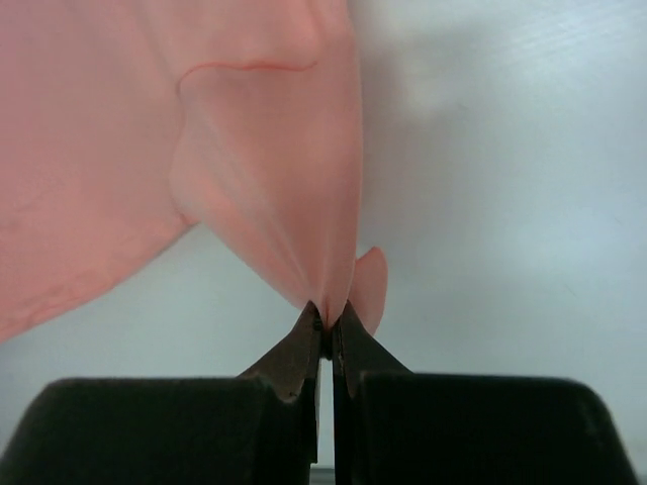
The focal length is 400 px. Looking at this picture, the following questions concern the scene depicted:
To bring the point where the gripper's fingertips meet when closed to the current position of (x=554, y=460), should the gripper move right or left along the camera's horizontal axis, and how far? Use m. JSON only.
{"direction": "right", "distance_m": 0.019}

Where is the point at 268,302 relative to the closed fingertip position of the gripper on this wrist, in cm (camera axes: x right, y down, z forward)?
(-4.4, 2.1, 16.0)

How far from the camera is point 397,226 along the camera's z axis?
0.901 feet

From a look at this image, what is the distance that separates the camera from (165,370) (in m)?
0.372

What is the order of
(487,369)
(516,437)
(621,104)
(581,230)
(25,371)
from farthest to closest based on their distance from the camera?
(25,371)
(487,369)
(581,230)
(621,104)
(516,437)

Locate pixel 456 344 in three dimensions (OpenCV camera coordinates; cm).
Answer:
(9.7, 7.5, 30.1)

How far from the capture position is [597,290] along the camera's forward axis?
0.257m

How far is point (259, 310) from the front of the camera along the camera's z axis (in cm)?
31.0

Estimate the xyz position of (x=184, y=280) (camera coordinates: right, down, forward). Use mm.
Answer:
(-120, 29, 331)

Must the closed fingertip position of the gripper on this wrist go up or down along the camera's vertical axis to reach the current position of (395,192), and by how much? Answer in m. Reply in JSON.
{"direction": "up", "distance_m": 0.058}

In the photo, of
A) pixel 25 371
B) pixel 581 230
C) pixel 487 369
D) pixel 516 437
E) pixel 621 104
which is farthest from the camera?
pixel 25 371

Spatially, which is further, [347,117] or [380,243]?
[380,243]

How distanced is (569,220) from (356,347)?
0.210 meters

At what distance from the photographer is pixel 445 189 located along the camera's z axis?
25.6 cm

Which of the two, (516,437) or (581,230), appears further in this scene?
(581,230)

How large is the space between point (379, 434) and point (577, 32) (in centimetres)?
24.9

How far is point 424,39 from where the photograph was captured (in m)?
0.226

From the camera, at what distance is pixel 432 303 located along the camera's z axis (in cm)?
29.2

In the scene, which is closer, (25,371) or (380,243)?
(380,243)

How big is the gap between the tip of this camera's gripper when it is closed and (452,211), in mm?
147

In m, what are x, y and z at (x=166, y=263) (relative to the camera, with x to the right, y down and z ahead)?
(-0.137, 0.015, 0.335)

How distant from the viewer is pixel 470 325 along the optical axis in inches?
11.47

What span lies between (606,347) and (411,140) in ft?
0.640

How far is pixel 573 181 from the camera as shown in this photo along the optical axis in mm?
235

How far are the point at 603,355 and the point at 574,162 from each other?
140mm

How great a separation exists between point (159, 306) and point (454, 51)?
0.990ft

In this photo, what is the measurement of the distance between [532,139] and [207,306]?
262 millimetres
